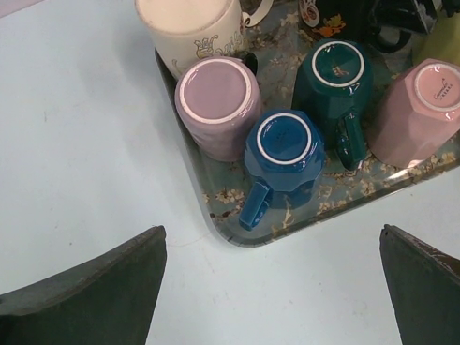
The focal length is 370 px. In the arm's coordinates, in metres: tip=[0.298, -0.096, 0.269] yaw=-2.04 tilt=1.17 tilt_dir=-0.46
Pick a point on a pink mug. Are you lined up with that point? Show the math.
Pink mug: at (426, 105)
Where the gripper would land if lowered straight down: (285, 274)
Offset right in the image ≈ 0.128 m
Offset up in the image ≈ 0.134 m
Image right, in the arm's axes = (cos(yaw), sin(yaw)) = (cos(-2.04), sin(-2.04)) = (-0.452, -0.892)
Image up, in the arm's axes = (-sin(yaw), cos(yaw)) = (0.892, -0.452)
Move = offset right * image right + offset up * image up = 0.128 * (-0.452, -0.892) + 0.134 * (0.892, -0.452) = (0.062, -0.175) m
Target = tip + move = (0.298, -0.096) + (0.062, -0.175) = (0.360, -0.271) m
Length of the move = sqrt(0.062^2 + (-0.175)^2) = 0.186 m
Lined up (within 0.02 m)? 0.186 >= 0.02, so no
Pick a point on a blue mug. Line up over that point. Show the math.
Blue mug: at (285, 154)
Where the gripper would land if lowered straight down: (285, 274)
Offset right in the image ≈ 0.004 m
Offset up in the image ≈ 0.093 m
Image right, in the arm's axes = (cos(yaw), sin(yaw)) = (cos(-2.04), sin(-2.04)) = (-0.452, -0.892)
Image up, in the arm's axes = (-sin(yaw), cos(yaw)) = (0.892, -0.452)
Move = offset right * image right + offset up * image up = 0.004 * (-0.452, -0.892) + 0.093 * (0.892, -0.452) = (0.081, -0.046) m
Target = tip + move = (0.298, -0.096) + (0.081, -0.046) = (0.379, -0.142) m
Length of the move = sqrt(0.081^2 + (-0.046)^2) = 0.093 m
Lined up before the move (within 0.02 m)? 0.093 >= 0.02, so no
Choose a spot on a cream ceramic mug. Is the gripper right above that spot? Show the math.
Cream ceramic mug: at (191, 13)
Where the gripper would land if lowered straight down: (285, 274)
Offset right in the image ≈ -0.084 m
Offset up in the image ≈ 0.239 m
Image right, in the arm's axes = (cos(yaw), sin(yaw)) = (cos(-2.04), sin(-2.04)) = (-0.452, -0.892)
Image up, in the arm's axes = (-sin(yaw), cos(yaw)) = (0.892, -0.452)
Move = offset right * image right + offset up * image up = -0.084 * (-0.452, -0.892) + 0.239 * (0.892, -0.452) = (0.251, -0.033) m
Target = tip + move = (0.298, -0.096) + (0.251, -0.033) = (0.549, -0.129) m
Length of the move = sqrt(0.251^2 + (-0.033)^2) = 0.253 m
Lined up (within 0.02 m)? 0.253 >= 0.02, so no
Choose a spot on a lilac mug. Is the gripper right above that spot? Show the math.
Lilac mug: at (218, 96)
Where the gripper would land if lowered straight down: (285, 274)
Offset right in the image ≈ -0.060 m
Offset up in the image ≈ 0.165 m
Image right, in the arm's axes = (cos(yaw), sin(yaw)) = (cos(-2.04), sin(-2.04)) = (-0.452, -0.892)
Image up, in the arm's axes = (-sin(yaw), cos(yaw)) = (0.892, -0.452)
Move = offset right * image right + offset up * image up = -0.060 * (-0.452, -0.892) + 0.165 * (0.892, -0.452) = (0.174, -0.021) m
Target = tip + move = (0.298, -0.096) + (0.174, -0.021) = (0.472, -0.117) m
Length of the move = sqrt(0.174^2 + (-0.021)^2) = 0.175 m
Lined up (within 0.02 m)? 0.175 >= 0.02, so no
